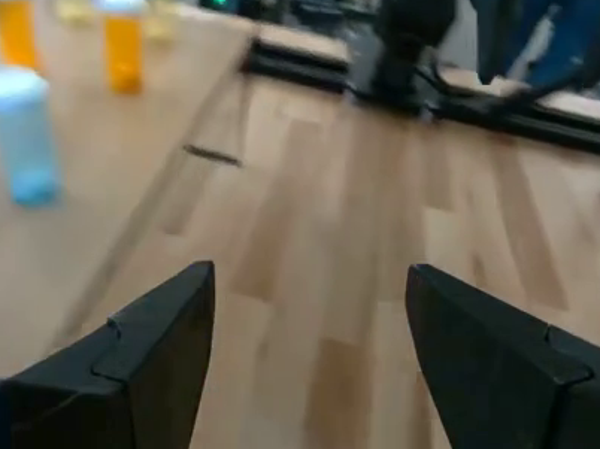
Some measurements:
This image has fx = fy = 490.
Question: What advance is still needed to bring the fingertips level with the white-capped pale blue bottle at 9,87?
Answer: about 4.4in

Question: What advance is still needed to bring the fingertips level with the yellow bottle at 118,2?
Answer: about 8.3in

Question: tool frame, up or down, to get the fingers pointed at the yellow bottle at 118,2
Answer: up

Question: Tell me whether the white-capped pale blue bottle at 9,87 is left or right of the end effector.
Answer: left

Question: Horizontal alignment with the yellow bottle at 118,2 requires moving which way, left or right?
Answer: left

